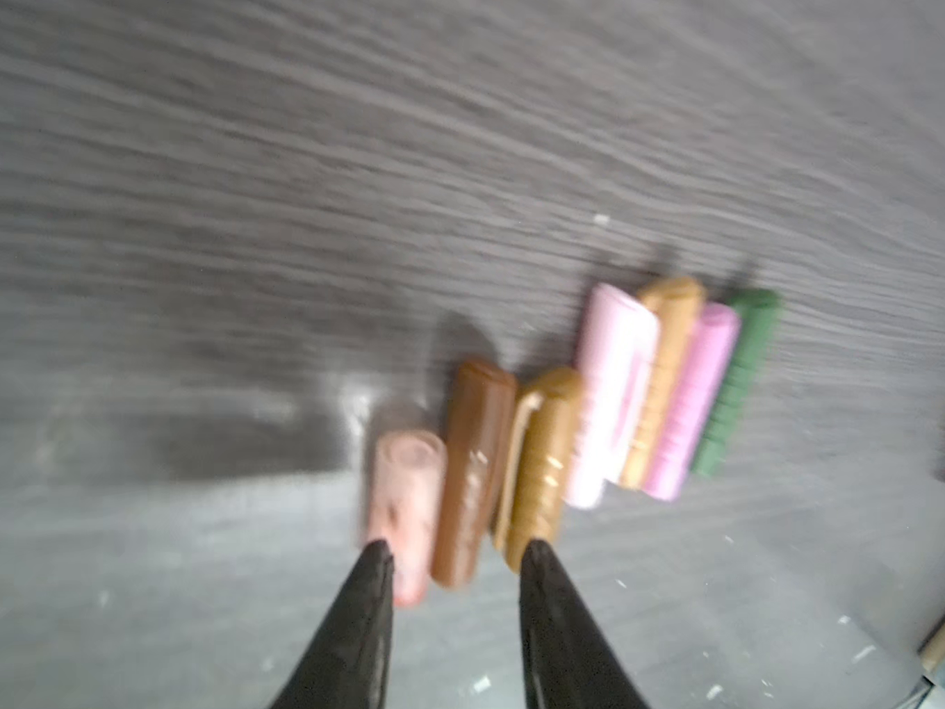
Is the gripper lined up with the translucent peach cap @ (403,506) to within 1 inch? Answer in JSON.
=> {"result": true}
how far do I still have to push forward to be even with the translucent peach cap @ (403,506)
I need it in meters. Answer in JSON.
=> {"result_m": 0.01}
